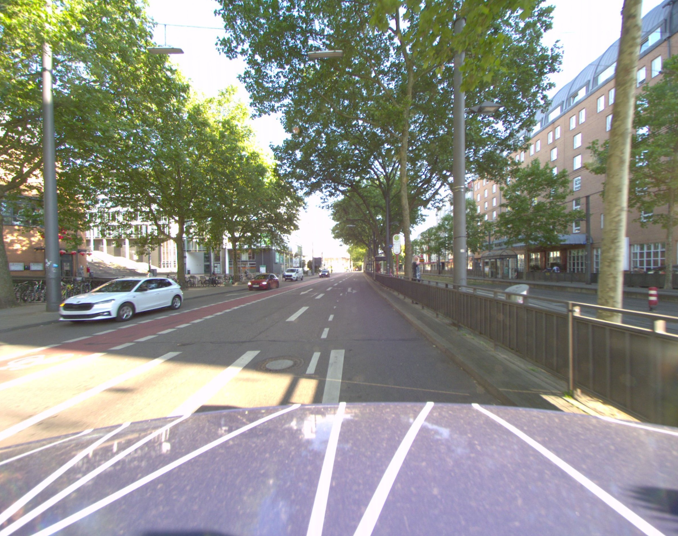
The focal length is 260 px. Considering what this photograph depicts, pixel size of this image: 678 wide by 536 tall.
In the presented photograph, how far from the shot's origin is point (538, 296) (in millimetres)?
14091

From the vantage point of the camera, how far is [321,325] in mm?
7659

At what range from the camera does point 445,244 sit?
47854 millimetres

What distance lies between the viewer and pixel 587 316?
8.56 metres

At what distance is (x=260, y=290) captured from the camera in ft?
75.0

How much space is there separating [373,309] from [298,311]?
10.1 feet

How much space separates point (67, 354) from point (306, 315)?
6025mm

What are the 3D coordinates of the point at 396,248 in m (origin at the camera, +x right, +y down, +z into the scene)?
(3.93, -1.31, 17.49)

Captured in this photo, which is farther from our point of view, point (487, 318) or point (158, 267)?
point (158, 267)

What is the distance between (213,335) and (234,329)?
0.69 m

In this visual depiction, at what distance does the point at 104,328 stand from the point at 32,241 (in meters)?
34.2

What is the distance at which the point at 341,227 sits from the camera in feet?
143

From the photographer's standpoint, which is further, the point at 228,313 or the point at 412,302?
the point at 228,313

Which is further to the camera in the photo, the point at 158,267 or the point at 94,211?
the point at 158,267

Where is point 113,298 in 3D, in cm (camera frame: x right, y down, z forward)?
(-741, 101, 861)

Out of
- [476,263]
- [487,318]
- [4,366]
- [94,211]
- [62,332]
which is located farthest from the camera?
[476,263]

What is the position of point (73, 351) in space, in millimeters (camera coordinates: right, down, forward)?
(-6092, 1907, 6004)

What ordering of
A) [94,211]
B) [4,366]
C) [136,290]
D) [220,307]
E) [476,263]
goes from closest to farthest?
[4,366] → [136,290] → [220,307] → [94,211] → [476,263]

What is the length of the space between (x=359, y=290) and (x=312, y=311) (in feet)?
31.4

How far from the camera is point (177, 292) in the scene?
37.3 feet

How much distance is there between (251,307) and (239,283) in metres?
18.7

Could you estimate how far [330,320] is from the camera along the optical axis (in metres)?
8.41

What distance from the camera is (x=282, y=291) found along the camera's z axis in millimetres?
21392
